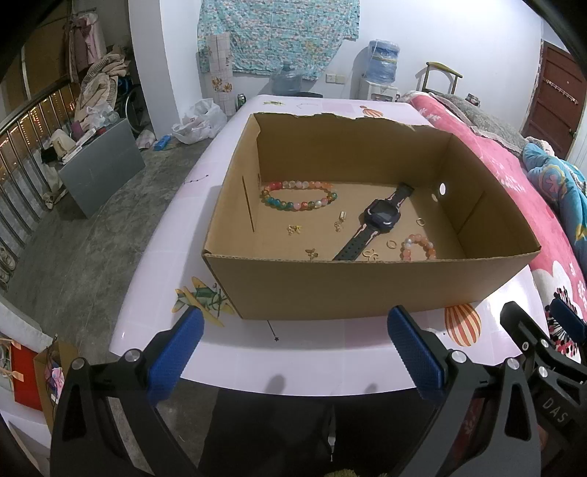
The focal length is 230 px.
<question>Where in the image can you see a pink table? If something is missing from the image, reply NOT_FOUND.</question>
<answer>column 294, row 352</answer>
